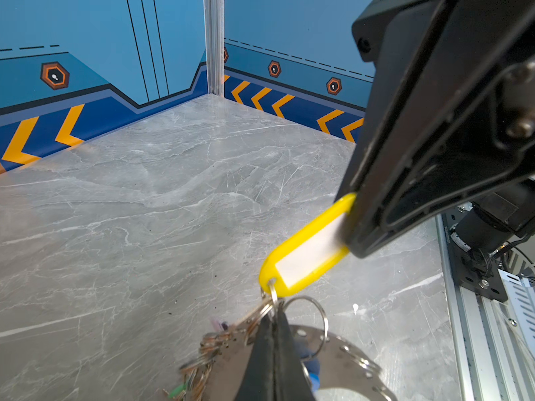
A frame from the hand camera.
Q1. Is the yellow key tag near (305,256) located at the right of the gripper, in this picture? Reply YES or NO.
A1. YES

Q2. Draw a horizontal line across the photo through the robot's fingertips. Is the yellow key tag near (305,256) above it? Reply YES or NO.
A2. YES

